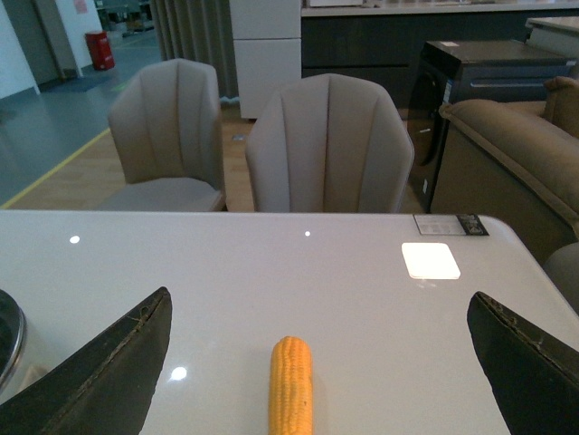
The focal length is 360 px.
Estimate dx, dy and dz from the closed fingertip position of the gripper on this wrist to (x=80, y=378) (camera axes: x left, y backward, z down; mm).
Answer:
(47, 34, 7)

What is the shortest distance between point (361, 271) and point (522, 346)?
571 mm

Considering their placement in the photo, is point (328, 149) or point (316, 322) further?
point (328, 149)

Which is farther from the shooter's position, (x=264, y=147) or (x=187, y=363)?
(x=264, y=147)

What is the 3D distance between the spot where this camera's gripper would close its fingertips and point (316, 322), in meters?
0.458

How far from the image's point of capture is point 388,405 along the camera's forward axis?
42.5 centimetres

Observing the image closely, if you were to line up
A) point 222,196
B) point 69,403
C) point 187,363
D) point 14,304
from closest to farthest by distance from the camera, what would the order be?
point 69,403 < point 14,304 < point 187,363 < point 222,196

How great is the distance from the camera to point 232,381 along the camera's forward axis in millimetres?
452

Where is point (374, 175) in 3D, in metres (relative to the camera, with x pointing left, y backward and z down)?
(-0.241, -1.019, -0.131)

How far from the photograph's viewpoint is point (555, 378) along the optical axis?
0.233ft

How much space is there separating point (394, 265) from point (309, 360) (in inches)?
11.57

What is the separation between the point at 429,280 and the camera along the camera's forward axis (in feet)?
2.035

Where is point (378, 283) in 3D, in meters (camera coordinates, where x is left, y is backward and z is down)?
(-0.152, -0.617, 0.105)

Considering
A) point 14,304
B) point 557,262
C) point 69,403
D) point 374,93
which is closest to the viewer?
point 69,403

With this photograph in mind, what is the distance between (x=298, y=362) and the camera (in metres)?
0.414

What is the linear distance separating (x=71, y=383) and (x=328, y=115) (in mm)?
1013

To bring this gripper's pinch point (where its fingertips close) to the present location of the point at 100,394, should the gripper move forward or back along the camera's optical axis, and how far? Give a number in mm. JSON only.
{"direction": "back", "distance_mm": 32}

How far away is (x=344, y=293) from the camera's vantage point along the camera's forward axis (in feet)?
1.953

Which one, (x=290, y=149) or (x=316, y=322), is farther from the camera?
(x=290, y=149)

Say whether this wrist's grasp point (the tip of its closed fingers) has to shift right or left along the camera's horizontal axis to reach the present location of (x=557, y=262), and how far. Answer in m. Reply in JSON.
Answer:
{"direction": "right", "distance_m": 0.470}

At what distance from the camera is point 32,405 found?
6.1 cm

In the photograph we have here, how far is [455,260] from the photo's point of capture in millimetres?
663

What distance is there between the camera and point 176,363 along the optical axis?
47.9cm

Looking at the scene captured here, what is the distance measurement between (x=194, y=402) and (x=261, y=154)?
69.9 centimetres

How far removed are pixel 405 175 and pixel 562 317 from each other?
522 millimetres

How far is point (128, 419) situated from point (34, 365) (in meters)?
0.363

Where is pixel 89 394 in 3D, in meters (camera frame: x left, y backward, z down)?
(0.037, -0.065, 0.032)
